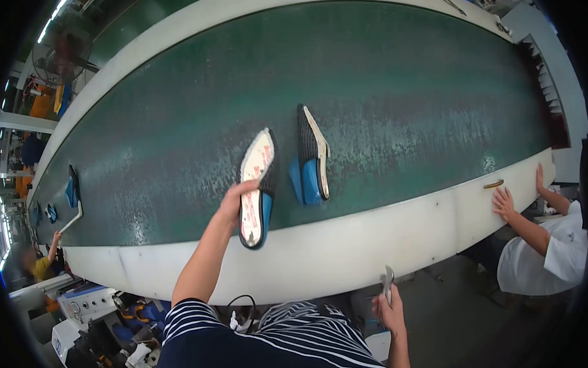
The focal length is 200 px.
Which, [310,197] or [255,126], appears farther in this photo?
[255,126]

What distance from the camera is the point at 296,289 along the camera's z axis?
1.784ft

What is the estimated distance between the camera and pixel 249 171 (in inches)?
16.19

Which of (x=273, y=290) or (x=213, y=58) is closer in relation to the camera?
(x=273, y=290)

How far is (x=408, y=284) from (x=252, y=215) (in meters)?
1.51

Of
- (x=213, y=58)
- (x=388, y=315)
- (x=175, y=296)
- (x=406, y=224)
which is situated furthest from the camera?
(x=213, y=58)

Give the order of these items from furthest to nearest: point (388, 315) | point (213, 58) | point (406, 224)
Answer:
point (213, 58)
point (406, 224)
point (388, 315)

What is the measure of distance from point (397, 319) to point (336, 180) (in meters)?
0.44

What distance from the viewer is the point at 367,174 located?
1.896ft

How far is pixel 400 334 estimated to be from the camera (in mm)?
341

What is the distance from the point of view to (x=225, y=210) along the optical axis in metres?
0.40

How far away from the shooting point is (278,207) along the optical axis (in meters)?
0.63

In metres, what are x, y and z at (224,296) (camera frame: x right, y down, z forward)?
(-0.234, 0.378, 0.564)

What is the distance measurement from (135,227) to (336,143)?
87.7 cm

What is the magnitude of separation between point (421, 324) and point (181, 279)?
2.54 m

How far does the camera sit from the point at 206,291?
0.34 meters

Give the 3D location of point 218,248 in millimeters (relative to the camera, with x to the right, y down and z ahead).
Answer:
(-158, 134, 379)

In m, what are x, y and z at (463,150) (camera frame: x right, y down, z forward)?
(0.651, -0.128, 0.550)

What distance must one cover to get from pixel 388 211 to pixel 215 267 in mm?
485

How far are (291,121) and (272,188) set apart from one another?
26.4 centimetres

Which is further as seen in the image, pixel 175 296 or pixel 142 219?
pixel 142 219

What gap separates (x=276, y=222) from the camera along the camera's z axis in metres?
0.64

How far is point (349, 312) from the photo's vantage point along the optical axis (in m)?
0.51
